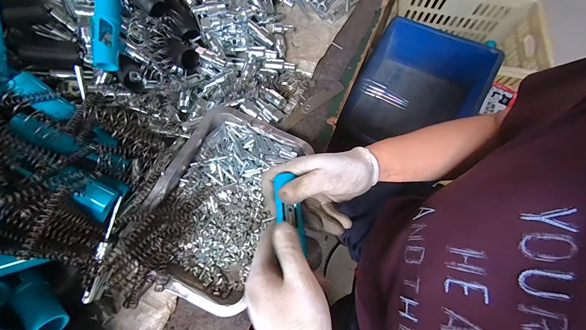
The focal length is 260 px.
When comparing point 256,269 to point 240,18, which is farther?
point 240,18

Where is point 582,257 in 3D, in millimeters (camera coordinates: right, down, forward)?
(202, 64, 181)

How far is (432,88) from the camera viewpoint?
74.8 centimetres

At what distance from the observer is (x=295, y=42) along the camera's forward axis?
1.609 feet

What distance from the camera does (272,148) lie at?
0.41 metres

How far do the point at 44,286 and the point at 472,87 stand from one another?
0.96m

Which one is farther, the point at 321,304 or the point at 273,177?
the point at 273,177

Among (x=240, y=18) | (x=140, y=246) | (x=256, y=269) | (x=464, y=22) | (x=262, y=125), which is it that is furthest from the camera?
(x=464, y=22)

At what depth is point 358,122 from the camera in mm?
719

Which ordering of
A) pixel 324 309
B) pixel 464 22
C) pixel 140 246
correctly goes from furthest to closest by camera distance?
pixel 464 22 → pixel 140 246 → pixel 324 309

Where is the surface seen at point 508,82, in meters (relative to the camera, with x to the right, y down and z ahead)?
(0.725, -0.278, 0.872)

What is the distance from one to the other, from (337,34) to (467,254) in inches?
16.95

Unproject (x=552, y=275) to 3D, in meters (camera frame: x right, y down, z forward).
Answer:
(0.193, 0.082, 0.193)

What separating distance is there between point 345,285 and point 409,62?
2.462 ft

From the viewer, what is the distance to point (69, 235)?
0.920 feet

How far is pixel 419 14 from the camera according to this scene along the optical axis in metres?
1.04

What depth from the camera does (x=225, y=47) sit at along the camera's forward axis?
45.1cm

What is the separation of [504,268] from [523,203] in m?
0.06

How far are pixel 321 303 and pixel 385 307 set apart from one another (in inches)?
6.25

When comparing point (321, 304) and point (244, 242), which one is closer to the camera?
point (321, 304)

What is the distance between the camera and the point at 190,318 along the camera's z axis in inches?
13.16

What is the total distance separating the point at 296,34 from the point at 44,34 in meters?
0.39

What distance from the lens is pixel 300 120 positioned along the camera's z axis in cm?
43.0
